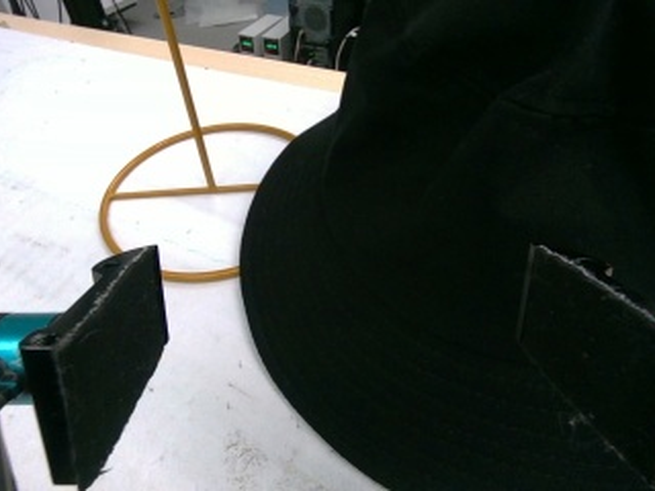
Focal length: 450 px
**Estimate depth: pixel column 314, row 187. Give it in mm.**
approximately 253 millimeters

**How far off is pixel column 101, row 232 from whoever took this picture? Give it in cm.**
approximately 27.6 centimeters

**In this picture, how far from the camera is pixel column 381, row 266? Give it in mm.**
approximately 189 millimeters

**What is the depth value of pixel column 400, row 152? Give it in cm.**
approximately 18.5 centimeters

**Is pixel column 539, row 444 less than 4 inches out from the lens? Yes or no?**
no

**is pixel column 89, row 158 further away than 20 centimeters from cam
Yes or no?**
yes

